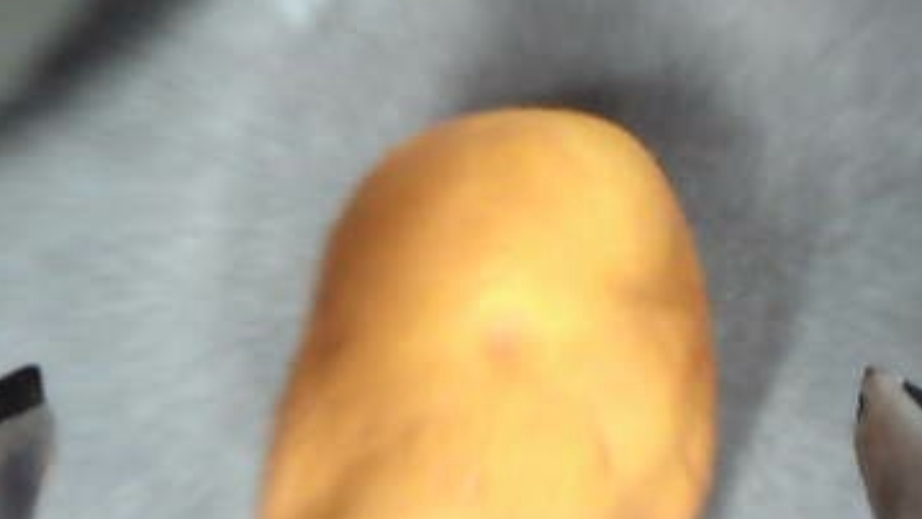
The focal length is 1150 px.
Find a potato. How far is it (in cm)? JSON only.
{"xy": [496, 412], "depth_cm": 14.6}
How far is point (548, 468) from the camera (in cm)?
14.3
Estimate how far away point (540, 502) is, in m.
0.142
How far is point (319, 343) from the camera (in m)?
0.163
